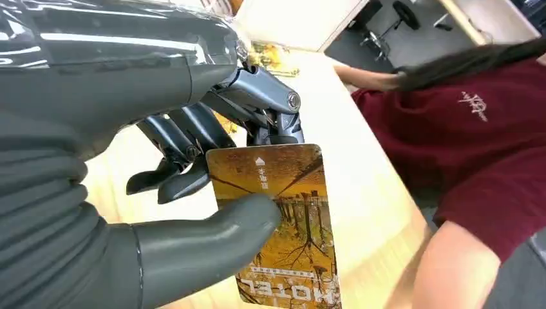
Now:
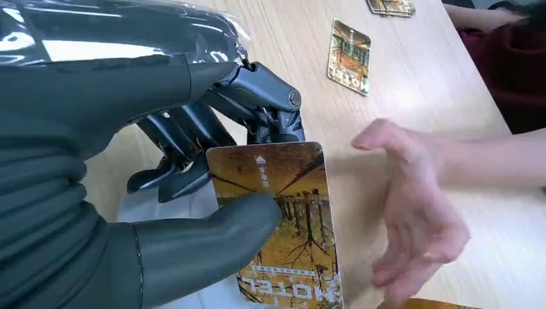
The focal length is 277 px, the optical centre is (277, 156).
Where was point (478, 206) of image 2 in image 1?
[368, 265]
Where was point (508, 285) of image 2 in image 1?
out of view
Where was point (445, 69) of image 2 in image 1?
[336, 127]
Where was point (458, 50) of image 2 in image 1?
[350, 110]
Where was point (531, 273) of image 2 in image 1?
out of view
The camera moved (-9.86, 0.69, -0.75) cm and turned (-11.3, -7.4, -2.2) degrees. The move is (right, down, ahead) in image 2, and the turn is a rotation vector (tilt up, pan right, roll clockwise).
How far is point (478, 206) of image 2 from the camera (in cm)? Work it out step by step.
Match in image 1: (368, 265)
Lens distortion: small
With the camera's turn undone = (368, 265) rotated by (11.3, 7.4, 2.2) degrees = (400, 213)
Shift in x = 400 - 478 = -78 px
Pixels from centre = 400 - 277 = 123 px
Depth = (focal length * move right - pixels from centre * move ahead) / shift = (277 * (-9.86) - 123 * (-0.75)) / (-78) = (-2731.22 - (-92.25)) / (-78) = -2638.97 / (-78) = 33.8 cm
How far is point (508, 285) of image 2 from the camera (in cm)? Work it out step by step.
Match in image 1: out of view, so can't triangulate
Depth: about 31.0 cm
